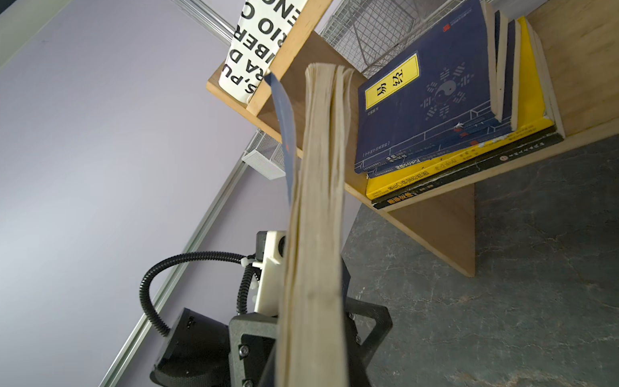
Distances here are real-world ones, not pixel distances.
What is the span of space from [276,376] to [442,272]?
513 millimetres

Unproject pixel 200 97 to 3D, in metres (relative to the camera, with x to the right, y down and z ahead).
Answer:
(-0.311, -0.262, 0.758)

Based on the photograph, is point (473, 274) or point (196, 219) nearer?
point (473, 274)

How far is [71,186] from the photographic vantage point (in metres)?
0.630

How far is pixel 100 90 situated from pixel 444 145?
79.8cm

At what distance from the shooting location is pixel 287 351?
0.068m

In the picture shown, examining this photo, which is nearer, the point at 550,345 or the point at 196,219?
the point at 550,345

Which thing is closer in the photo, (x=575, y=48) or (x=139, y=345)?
(x=575, y=48)

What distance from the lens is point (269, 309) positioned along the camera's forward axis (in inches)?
10.63

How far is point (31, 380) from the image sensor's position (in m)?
0.585

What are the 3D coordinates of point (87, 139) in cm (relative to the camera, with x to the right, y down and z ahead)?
(-53.5, -12.4, 64.7)

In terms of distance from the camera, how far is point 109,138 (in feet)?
2.184

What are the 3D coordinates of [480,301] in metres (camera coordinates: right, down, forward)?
(0.263, 0.153, 0.425)

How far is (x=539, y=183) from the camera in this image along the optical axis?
42.7 cm

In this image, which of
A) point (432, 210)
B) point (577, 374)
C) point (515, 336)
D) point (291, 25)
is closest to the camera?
point (291, 25)

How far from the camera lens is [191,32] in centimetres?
76.5

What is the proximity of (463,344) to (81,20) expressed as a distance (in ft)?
3.447

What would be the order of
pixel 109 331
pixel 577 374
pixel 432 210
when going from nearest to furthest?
pixel 577 374 → pixel 432 210 → pixel 109 331

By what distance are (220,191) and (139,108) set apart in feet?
0.957

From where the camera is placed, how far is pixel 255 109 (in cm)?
30.5

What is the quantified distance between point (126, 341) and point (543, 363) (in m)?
0.772

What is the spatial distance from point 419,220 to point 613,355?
230 mm

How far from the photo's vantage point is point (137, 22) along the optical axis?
71.0cm
